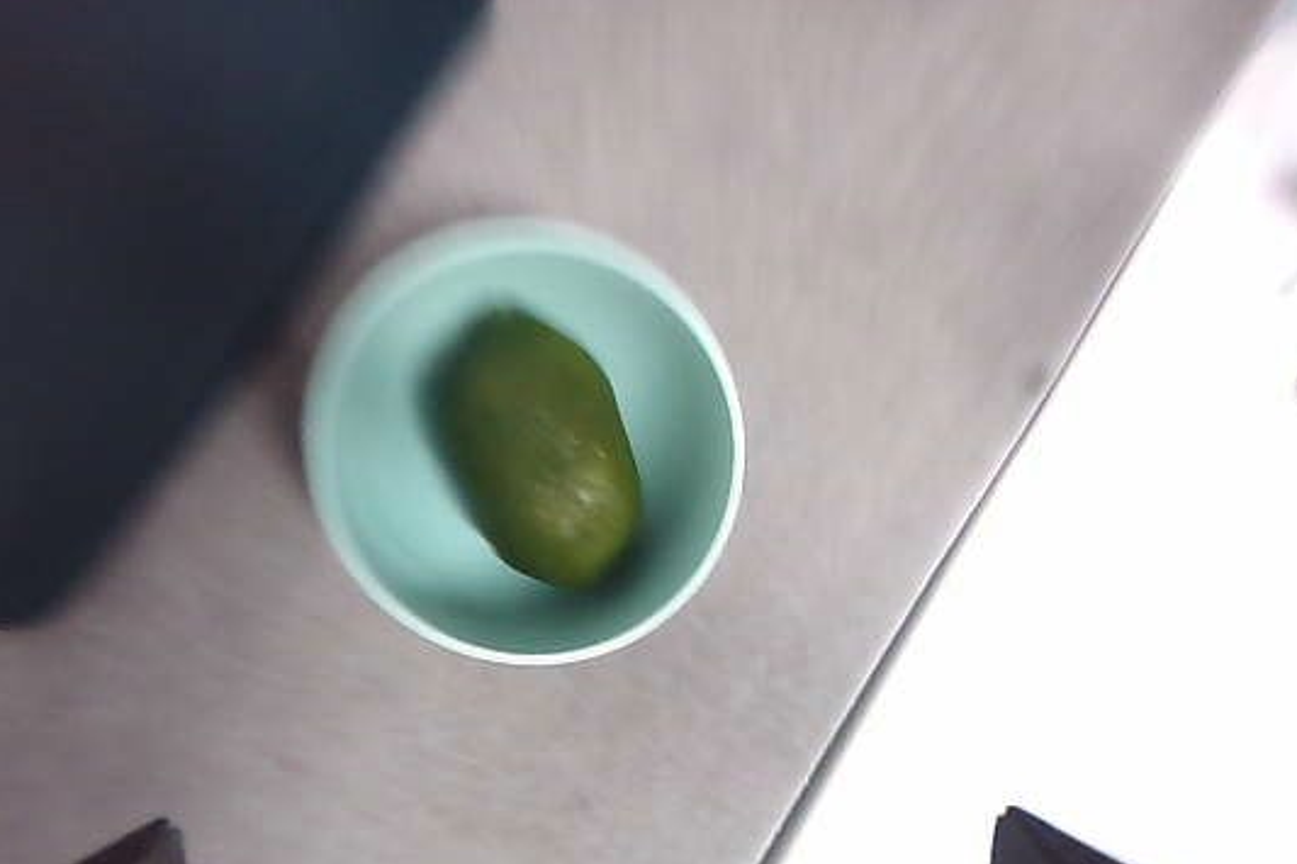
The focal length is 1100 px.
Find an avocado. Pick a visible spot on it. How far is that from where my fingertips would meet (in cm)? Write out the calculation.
Where the fingertips would meet: pixel (600, 842), depth ≈ 12.3 cm
Avocado: pixel (538, 453), depth ≈ 31.4 cm
Forward = object depth - fingertip depth = 31.4 - 12.3 = 19.1 cm
Right of the fingertips ≈ -1.6 cm
Down from the fingertips ≈ -6.5 cm
Straight-line distance = √(forward² + right² + down²) = √(19.1² + (-1.6)² + (-6.5)²) = 20.2 cm
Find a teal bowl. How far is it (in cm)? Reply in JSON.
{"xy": [405, 534], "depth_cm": 34.1}
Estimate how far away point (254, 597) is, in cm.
35.5
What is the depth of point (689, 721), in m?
0.366
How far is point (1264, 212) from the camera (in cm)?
38.6
